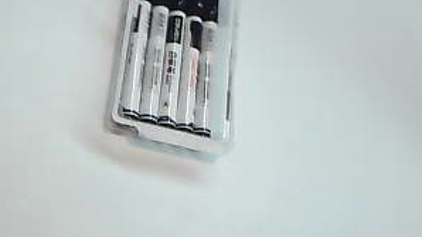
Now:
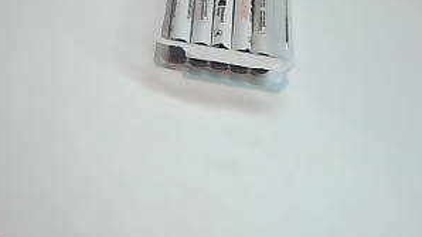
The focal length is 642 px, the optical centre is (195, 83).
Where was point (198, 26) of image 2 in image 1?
[148, 95]
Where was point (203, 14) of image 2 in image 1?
[153, 82]
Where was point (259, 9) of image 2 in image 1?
[204, 78]
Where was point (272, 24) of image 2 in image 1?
[215, 97]
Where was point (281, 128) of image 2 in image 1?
[212, 201]
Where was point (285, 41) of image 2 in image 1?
[225, 119]
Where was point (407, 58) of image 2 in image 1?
[322, 132]
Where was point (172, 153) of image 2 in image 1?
[116, 227]
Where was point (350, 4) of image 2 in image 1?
[280, 72]
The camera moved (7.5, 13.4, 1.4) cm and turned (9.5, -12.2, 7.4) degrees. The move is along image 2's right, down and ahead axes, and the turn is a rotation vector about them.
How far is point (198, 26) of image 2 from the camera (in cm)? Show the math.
Same point in image 1: (148, 95)
Lens distortion: small
Corrected for the turn = (148, 95) rotated by (-9.5, 12.2, -7.4) degrees = (295, 201)
Shift in y = 201 - 26 = 175 px
Pixels from centre = 201 - 83 = 118 px
Depth = (focal length × move down - pixels from centre × move ahead) / shift = (642 × 13.4 - 118 × 1.4) / 175 = (8602.8 - 165.2) / 175 = 8437.6 / 175 = 48.2 cm
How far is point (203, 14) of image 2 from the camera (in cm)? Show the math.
Same point in image 1: (153, 82)
Lens distortion: small
Corrected for the turn = (153, 82) rotated by (-9.5, 12.2, -7.4) degrees = (298, 187)
Shift in y = 187 - 14 = 173 px
Pixels from centre = 187 - 83 = 104 px
Depth = (focal length × move down - pixels from centre × move ahead) / shift = (642 × 13.4 - 104 × 1.4) / 173 = (8602.8 - 145.6) / 173 = 8457.2 / 173 = 48.9 cm
